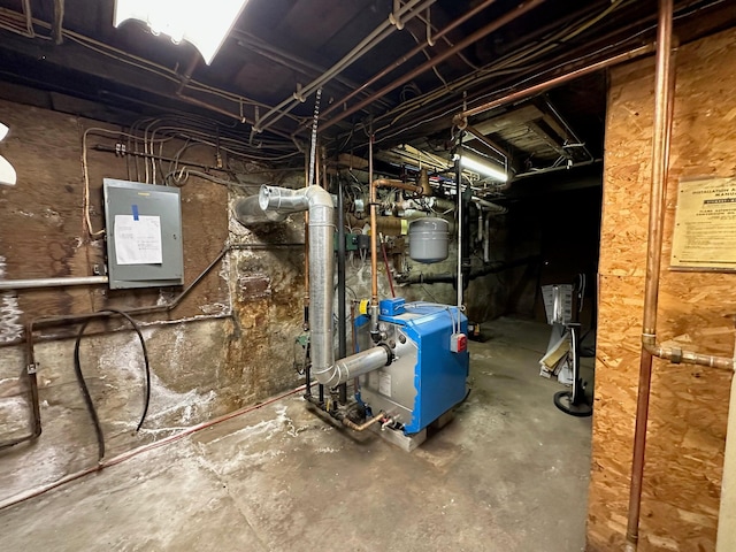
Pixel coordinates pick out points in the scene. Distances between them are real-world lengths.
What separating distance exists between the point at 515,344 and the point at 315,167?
155 inches

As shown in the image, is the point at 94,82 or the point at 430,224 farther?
the point at 430,224

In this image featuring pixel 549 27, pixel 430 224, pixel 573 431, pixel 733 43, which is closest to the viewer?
pixel 733 43

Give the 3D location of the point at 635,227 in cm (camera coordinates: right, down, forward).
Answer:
(111, -20, 122)

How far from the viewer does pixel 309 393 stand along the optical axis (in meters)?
2.77

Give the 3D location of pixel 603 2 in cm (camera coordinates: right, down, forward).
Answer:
(95, -110, 118)

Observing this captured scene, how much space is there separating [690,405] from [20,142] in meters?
3.57

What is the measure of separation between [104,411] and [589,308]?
22.3ft

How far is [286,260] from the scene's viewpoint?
2.90 metres

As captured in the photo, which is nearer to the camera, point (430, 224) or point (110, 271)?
point (110, 271)

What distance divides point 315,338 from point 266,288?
1.08 meters

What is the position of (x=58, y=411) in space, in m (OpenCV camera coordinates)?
(-1.98, 0.86, 1.87)

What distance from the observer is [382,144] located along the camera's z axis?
8.51 feet

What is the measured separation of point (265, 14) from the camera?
1.37 meters

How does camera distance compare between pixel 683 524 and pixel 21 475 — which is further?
pixel 21 475

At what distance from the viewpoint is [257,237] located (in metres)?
2.70

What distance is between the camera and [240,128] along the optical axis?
8.07 feet

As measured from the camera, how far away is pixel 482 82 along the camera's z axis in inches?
65.8

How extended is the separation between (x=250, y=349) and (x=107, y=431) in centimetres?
107

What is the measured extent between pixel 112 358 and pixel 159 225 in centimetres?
98

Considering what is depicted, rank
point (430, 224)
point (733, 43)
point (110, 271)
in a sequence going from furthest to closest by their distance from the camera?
point (430, 224), point (110, 271), point (733, 43)

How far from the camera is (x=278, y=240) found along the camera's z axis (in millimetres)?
2826

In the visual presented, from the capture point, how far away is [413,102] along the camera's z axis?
1.90 m
